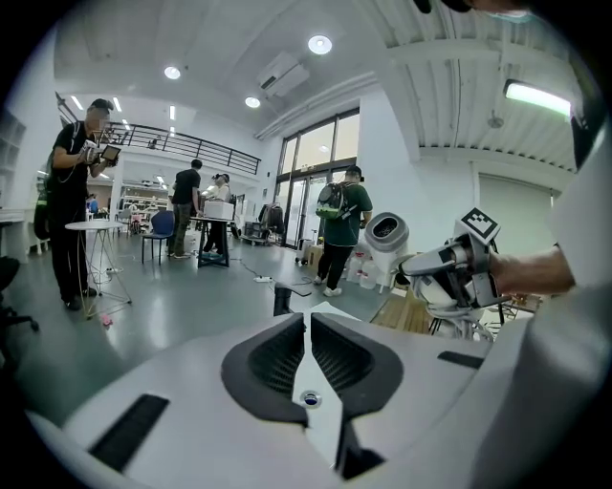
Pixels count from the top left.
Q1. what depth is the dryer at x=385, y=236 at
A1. 20.5cm or so.

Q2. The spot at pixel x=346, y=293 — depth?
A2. Depth: 194.9cm.

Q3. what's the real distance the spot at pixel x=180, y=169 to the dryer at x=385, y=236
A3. 608.0cm

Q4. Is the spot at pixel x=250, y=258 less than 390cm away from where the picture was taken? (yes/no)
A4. yes

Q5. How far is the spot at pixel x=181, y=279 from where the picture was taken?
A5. Close to 139.0cm.

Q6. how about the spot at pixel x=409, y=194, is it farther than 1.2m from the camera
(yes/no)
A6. yes

